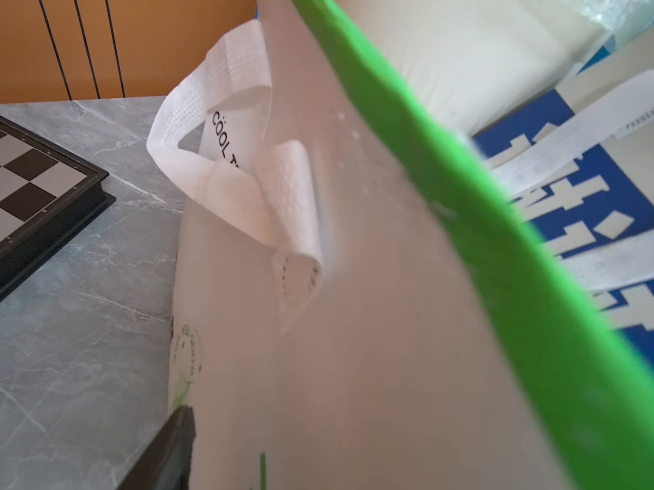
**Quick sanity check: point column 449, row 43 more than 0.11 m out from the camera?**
yep

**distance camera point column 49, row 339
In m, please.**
Estimated at 0.246 m.

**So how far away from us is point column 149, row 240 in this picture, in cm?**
32.8 cm.

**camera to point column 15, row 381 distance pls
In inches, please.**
Estimated at 8.8 in.

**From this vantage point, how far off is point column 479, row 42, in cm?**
Around 24.6 cm.

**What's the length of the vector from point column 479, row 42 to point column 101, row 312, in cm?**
I get 36.1 cm.

